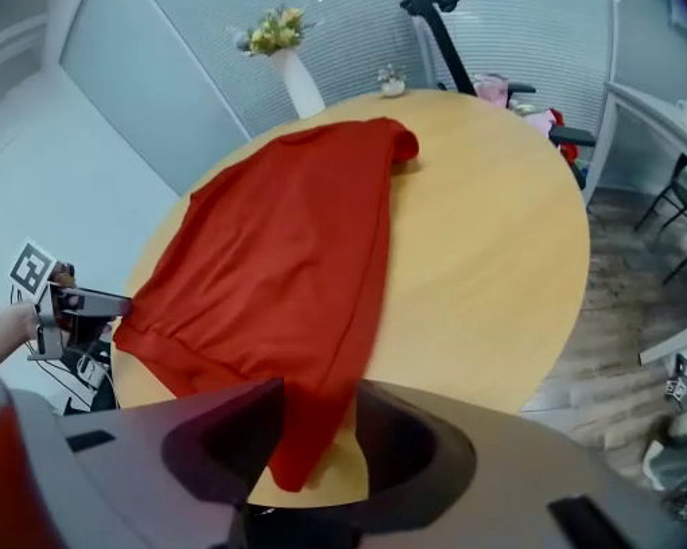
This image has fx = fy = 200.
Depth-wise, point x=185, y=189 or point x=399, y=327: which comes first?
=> point x=399, y=327
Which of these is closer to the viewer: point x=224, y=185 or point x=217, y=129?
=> point x=224, y=185
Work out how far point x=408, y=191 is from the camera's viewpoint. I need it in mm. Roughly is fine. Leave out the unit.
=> 202
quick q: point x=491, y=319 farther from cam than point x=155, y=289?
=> nope
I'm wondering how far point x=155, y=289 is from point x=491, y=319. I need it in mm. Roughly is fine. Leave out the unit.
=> 326
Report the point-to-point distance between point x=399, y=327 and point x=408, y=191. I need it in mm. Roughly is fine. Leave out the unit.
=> 145
